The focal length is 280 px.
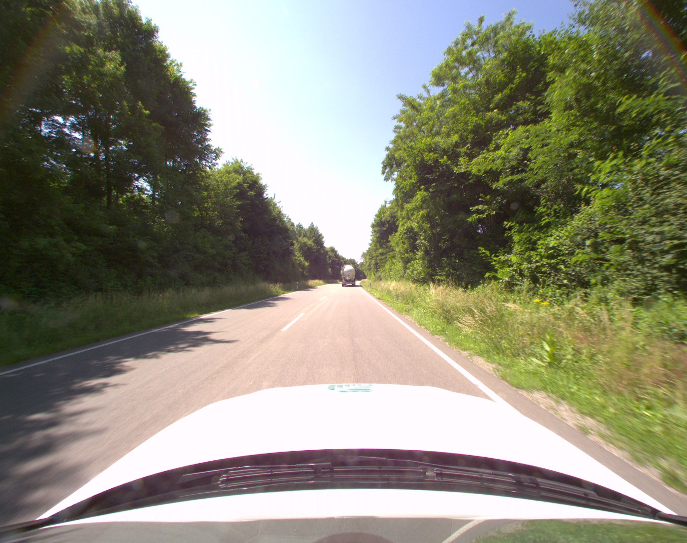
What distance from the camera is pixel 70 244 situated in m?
10.9

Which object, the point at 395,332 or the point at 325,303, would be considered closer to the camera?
the point at 395,332

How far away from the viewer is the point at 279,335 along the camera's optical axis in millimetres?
7603

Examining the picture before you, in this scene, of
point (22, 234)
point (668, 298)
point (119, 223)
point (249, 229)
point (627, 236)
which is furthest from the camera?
point (249, 229)

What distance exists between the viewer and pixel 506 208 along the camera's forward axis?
14178 millimetres

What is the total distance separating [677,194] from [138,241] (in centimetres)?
1885

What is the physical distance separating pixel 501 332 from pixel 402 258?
26.6 m

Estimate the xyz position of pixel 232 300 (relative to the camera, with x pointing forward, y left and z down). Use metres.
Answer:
(18.07, 7.05, 1.83)

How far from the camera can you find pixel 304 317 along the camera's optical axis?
11.0 meters

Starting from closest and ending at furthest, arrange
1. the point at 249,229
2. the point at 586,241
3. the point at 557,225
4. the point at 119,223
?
the point at 586,241, the point at 557,225, the point at 119,223, the point at 249,229

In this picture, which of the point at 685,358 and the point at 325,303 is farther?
the point at 325,303

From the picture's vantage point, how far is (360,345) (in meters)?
6.32

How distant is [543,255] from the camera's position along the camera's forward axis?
950cm

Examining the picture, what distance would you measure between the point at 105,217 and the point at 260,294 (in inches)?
460

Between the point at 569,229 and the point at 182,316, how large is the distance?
45.1 ft

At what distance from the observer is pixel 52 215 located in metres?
10.7

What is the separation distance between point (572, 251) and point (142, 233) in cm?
1990

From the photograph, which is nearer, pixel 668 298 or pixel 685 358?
pixel 685 358

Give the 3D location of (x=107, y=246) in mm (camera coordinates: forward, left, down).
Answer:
(13627, 11231, -1167)

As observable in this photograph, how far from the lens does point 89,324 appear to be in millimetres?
8161

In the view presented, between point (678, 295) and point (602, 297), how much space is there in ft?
4.49

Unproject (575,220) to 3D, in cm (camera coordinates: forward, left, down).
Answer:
(856, -703, -153)

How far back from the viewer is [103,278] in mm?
12592
